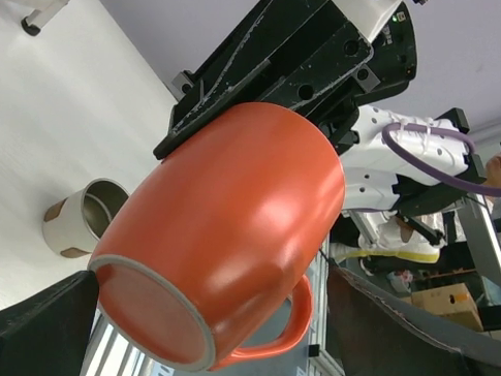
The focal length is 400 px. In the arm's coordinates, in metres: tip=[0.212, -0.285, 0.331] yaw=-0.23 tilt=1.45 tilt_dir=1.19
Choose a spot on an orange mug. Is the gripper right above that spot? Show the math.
Orange mug: at (217, 237)
Spot straight below the gripper: (210, 278)
Offset right in the picture ≈ -0.015 m
Offset up in the picture ≈ 0.006 m
Picture right, in the arm's axes = (cos(yaw), sin(yaw)) = (cos(-0.23), sin(-0.23)) = (0.974, -0.228)
Picture up, in the arm's axes = (-sin(yaw), cos(yaw)) = (0.228, 0.974)
Move = offset right · picture right + offset up · picture up = -0.015 · (0.974, -0.228) + 0.006 · (0.228, 0.974) = (-0.013, 0.009) m
New position = tip + move = (0.212, -0.285) + (-0.013, 0.009) = (0.199, -0.276) m
Distance to move = √((-0.013)² + 0.009²) = 0.016 m
Lined up (within 0.02 m)? 0.016 < 0.02, so yes
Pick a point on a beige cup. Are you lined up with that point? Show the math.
Beige cup: at (74, 223)
Spot straight below the gripper: (210, 278)
Offset right in the picture ≈ 0.080 m (measured parallel to the ground, though from here the point appears left of the landing spot)
Offset up in the picture ≈ 0.149 m
Picture right, in the arm's axes = (cos(yaw), sin(yaw)) = (cos(-0.23), sin(-0.23)) = (0.974, -0.228)
Picture up, in the arm's axes = (-sin(yaw), cos(yaw)) = (0.228, 0.974)
Move = offset right · picture right + offset up · picture up = 0.080 · (0.974, -0.228) + 0.149 · (0.228, 0.974) = (0.112, 0.127) m
New position = tip + move = (0.212, -0.285) + (0.112, 0.127) = (0.324, -0.158) m
Distance to move = √(0.112² + 0.127²) = 0.169 m
Lined up (within 0.02 m)? 0.169 ≥ 0.02, so no
